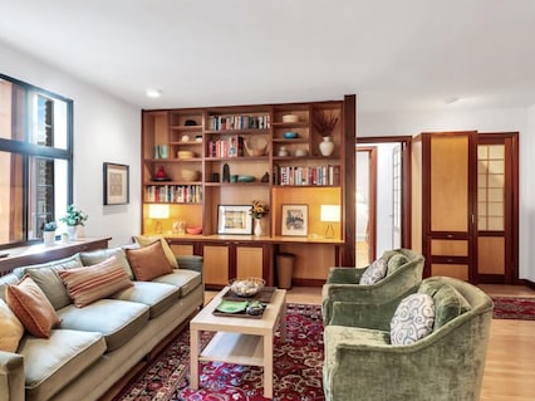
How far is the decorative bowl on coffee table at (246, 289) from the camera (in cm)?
313.3
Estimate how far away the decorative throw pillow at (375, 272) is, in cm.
308.6
